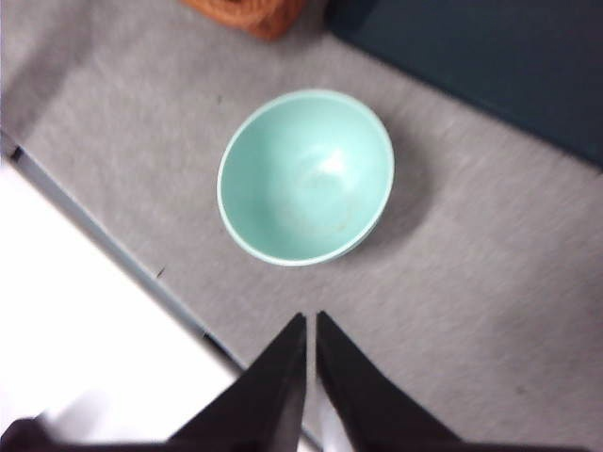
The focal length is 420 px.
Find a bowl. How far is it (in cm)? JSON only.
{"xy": [306, 179], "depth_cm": 33.2}
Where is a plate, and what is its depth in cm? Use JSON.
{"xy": [490, 57], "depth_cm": 31.9}
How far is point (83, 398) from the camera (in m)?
0.336
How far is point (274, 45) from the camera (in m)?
0.379
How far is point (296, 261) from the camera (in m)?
0.261
